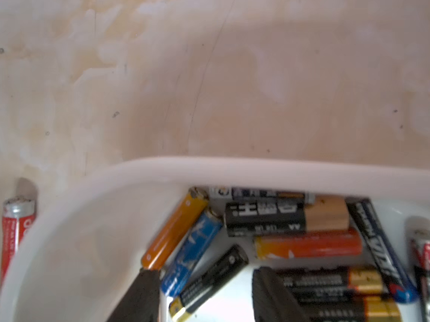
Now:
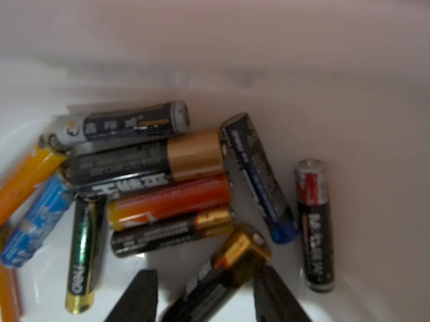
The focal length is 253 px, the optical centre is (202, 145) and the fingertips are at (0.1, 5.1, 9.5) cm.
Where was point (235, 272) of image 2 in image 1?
[369, 319]
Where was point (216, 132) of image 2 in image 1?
[345, 204]
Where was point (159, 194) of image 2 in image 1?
[300, 237]
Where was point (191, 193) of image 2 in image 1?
[328, 241]
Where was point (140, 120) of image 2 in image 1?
[279, 193]
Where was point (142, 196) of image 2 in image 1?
[285, 236]
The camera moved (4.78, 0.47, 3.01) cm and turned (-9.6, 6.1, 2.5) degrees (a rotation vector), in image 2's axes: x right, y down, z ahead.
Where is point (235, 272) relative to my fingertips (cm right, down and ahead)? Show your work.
In image 1: (369, 319)
Lens distortion: small
With the camera's turn undone = (369, 319) rotated by (9.6, -6.1, -2.5) degrees = (326, 249)
Disparity in x = 326 - 235 = 91 px
Pixels from centre = 326 - 202 = 124 px
Depth = (focal length * move right - pixels from centre * move ahead) / disparity = (253 * 4.78 - 124 * 3.01) / 91 = (1209.34 - 373.24) / 91 = 836.1 / 91 = 9.2 cm
Right of the camera: about 1.2 cm
Down from the camera: about 4.3 cm
Offset = (right, down, depth) - fingertips = (1.2, 4.3, 9.2) - (0.1, 5.1, 9.5) = (1.1, -0.8, -0.3) cm
Between the fingers? yes
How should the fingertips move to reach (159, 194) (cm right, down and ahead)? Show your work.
In image 1: (300, 237)
Lens distortion: small
With the camera's turn undone = (300, 237) rotated by (9.6, -6.1, -2.5) degrees = (269, 186)
Disparity in x = 269 - 159 = 110 px
Pixels from centre = 269 - 202 = 67 px
Depth = (focal length * move right - pixels from centre * move ahead) / disparity = (253 * 4.78 - 67 * 3.01) / 110 = (1209.34 - 201.67) / 110 = 1007.67 / 110 = 9.2 cm
Right of the camera = (x - centre x) * depth / focal length = (159 - 202) * 9.2 / 253 = -1.6 cm
Down from the camera = (y - centre y) * depth / focal length = (194 - 145) * 9.2 / 253 = 1.8 cm
Offset = (right, down, depth) - fingertips = (-1.6, 1.8, 9.2) - (0.1, 5.1, 9.5) = (-1.7, -3.3, -0.3) cm
Between the fingers? no
